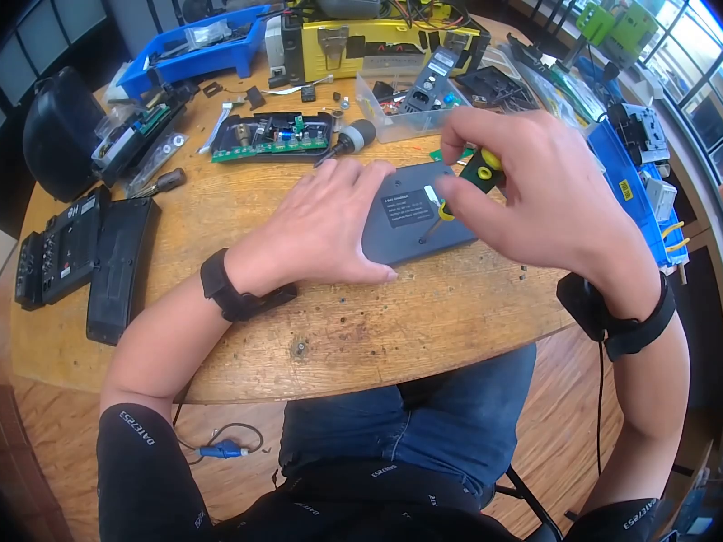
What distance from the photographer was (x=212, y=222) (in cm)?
31.0

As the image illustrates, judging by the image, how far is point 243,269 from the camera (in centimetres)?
20.1

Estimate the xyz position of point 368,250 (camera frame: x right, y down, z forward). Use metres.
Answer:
(0.008, -0.022, 0.294)

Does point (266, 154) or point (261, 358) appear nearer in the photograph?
point (261, 358)

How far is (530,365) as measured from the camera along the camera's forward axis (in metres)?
0.508

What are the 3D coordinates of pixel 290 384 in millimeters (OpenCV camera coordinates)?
(-75, 121, 273)

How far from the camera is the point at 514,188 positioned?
0.125m

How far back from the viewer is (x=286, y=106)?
37.2 cm

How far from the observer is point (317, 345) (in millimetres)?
286

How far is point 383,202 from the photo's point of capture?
0.997 feet

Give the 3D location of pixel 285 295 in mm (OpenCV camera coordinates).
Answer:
(-72, 23, 260)

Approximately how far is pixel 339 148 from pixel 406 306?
211mm

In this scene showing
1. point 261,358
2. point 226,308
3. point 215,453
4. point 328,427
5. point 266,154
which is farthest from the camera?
point 215,453

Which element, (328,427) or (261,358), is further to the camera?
(328,427)

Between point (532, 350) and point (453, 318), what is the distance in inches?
15.13

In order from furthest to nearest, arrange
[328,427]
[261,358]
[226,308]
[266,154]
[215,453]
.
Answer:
[215,453] → [328,427] → [266,154] → [261,358] → [226,308]

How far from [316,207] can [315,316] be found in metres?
0.120

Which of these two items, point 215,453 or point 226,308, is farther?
point 215,453

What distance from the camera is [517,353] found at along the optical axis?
1.698ft

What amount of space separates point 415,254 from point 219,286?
0.650 feet

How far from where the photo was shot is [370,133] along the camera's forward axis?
1.096ft

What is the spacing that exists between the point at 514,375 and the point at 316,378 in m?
0.438

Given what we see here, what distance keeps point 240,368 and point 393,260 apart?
0.673 feet
